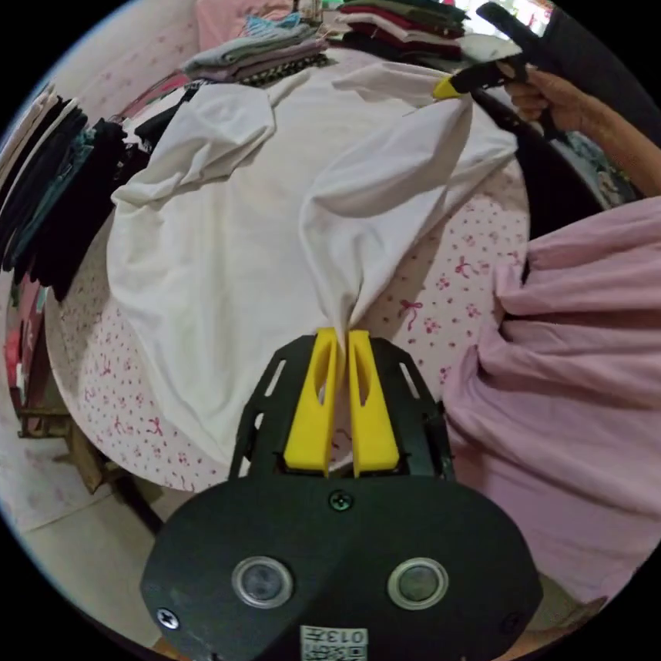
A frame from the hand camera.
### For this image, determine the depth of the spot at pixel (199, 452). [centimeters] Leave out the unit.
20.8

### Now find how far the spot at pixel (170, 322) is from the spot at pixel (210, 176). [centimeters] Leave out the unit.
22.1

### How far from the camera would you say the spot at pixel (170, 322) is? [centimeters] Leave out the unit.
23.2

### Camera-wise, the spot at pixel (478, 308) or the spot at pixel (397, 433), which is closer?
spot at pixel (397, 433)

